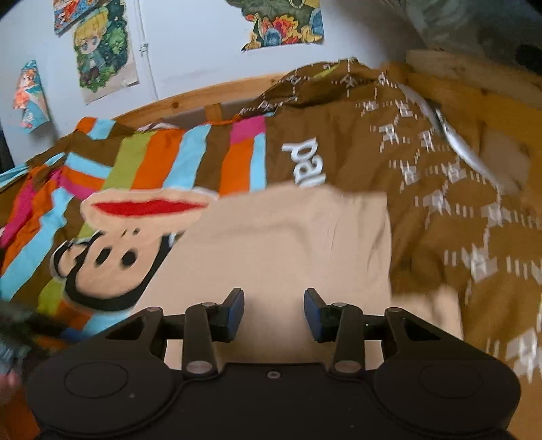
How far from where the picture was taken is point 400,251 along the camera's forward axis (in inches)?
9.85

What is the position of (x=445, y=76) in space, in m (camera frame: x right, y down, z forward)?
(0.363, -0.338, 0.375)

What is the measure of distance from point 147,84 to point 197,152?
371 mm

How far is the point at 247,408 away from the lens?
0.04 metres

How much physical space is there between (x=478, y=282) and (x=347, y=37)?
71.2cm

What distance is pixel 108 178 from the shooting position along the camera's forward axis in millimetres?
518

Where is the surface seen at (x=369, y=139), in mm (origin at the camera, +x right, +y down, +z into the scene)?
(160, -164, 397)

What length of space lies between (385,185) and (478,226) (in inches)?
6.24

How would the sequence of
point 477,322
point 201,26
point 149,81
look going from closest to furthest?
1. point 477,322
2. point 201,26
3. point 149,81

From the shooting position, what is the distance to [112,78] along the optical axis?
1.966 feet

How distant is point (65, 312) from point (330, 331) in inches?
15.14

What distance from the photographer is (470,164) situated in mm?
282

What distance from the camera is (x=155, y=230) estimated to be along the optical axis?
401 millimetres

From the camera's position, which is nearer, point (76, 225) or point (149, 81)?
point (76, 225)

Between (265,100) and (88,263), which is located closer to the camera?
(88,263)

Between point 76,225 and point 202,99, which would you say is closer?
point 76,225

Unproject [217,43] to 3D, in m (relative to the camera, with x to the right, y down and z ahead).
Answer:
(-0.170, -0.553, 0.568)

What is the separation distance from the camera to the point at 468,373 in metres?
0.04

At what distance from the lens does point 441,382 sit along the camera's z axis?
43 millimetres

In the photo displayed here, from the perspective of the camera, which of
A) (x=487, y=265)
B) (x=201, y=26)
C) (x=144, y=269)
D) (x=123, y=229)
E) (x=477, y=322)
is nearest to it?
(x=477, y=322)

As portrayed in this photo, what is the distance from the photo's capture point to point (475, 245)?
18.8cm

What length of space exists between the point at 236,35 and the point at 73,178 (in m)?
0.59

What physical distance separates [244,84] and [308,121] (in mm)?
238
